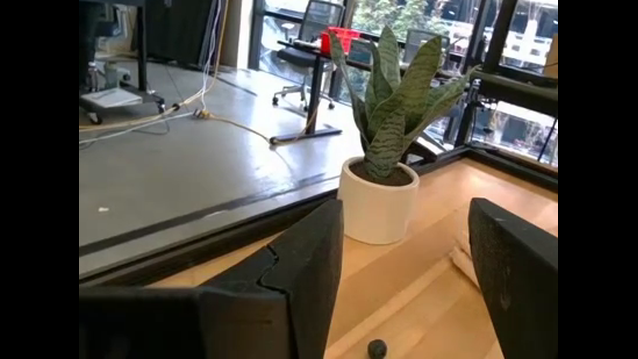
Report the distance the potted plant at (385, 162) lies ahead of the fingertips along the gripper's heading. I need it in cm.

31.7 cm

